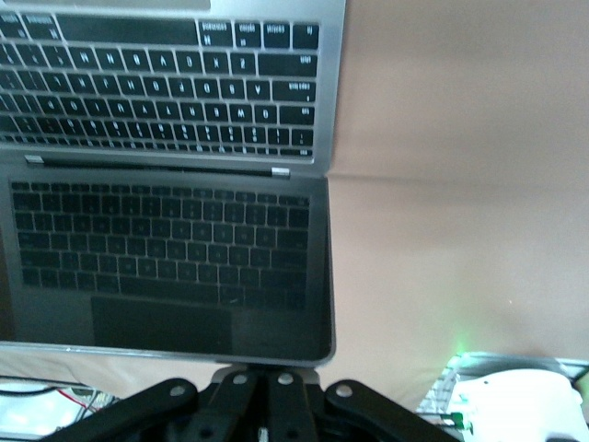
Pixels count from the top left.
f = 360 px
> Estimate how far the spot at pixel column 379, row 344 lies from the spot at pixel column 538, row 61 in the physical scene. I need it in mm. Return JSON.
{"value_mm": 387}
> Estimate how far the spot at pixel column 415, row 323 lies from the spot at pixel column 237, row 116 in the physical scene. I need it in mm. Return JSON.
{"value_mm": 346}
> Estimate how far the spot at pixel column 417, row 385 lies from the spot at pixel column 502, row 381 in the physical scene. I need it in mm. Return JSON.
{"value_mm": 129}
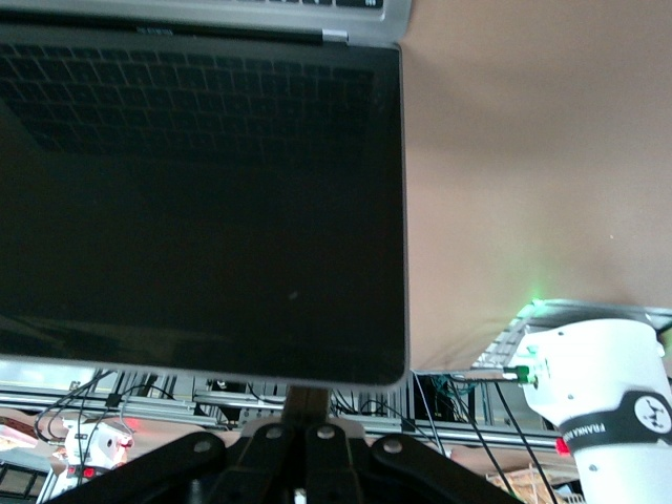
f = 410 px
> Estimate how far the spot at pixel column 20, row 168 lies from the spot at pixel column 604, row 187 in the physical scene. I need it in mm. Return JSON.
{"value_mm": 394}
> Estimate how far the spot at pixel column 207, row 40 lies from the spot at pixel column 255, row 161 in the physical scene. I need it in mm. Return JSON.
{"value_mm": 108}
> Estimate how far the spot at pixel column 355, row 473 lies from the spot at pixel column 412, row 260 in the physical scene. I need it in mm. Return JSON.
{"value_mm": 352}
